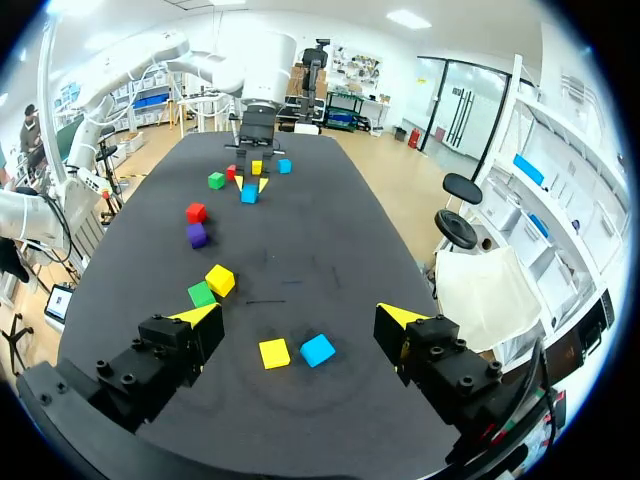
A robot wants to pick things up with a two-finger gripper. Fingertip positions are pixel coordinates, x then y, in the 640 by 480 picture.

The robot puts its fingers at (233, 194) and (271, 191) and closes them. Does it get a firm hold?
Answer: Yes

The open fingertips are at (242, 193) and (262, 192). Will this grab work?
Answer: No

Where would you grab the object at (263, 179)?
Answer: [[235, 181], [273, 175]]

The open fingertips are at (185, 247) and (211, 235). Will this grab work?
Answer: Yes

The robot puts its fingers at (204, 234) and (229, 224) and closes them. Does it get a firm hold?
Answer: No

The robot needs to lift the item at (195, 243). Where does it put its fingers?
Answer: [[184, 244], [210, 235]]

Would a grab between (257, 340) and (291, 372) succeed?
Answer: Yes

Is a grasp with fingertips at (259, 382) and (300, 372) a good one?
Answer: No

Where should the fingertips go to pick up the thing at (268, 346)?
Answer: [[254, 360], [294, 352]]

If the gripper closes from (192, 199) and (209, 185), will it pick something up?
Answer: No

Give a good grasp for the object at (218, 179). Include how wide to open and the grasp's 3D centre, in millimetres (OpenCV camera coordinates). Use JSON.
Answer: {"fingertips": [[205, 185], [229, 181]], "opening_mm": 62, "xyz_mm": [-224, -123, 488]}

